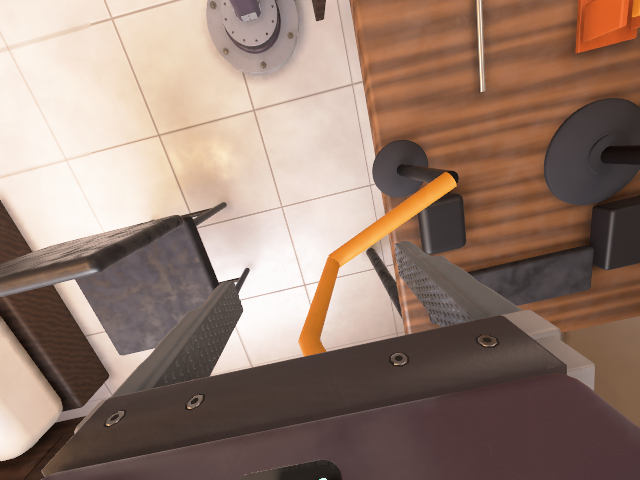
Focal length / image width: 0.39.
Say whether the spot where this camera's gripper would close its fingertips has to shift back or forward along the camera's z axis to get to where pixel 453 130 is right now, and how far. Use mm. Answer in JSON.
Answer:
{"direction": "forward", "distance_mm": 375}

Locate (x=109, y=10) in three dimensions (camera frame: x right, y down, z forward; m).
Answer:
(-0.840, -0.916, 1.073)

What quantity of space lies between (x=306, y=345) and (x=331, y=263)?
147 millimetres

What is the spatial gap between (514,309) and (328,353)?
63 millimetres

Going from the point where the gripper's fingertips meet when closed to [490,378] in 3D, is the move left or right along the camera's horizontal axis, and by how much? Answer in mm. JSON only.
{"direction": "right", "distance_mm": 36}

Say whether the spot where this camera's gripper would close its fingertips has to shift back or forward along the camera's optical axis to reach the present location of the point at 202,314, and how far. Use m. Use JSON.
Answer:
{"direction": "back", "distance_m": 0.043}

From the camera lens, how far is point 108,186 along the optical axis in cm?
128.3

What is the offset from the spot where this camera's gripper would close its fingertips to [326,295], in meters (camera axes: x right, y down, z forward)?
(0.010, 0.041, 0.141)

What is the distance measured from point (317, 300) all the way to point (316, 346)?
2.89 inches

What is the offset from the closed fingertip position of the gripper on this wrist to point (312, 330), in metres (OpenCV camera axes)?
(-0.005, 0.067, 0.091)

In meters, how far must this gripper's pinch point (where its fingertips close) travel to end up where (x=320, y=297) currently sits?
0.141

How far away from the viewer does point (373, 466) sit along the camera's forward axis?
1.66 inches

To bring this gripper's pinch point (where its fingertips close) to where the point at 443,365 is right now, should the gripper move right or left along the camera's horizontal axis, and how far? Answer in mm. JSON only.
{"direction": "right", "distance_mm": 29}

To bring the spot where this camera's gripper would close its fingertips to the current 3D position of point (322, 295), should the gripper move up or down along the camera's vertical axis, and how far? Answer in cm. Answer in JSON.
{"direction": "down", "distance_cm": 4.0}

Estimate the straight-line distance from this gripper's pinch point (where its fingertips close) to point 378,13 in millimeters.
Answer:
548

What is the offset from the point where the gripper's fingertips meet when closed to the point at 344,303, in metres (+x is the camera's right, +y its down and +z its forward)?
(0.141, 0.335, 1.343)

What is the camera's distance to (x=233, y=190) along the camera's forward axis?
130.9 cm

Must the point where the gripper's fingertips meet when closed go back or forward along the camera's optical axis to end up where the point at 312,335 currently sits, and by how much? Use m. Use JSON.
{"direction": "forward", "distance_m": 0.082}

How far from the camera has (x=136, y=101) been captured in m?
1.176

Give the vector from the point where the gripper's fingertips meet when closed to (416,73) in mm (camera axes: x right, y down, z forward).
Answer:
(190, -350, 340)
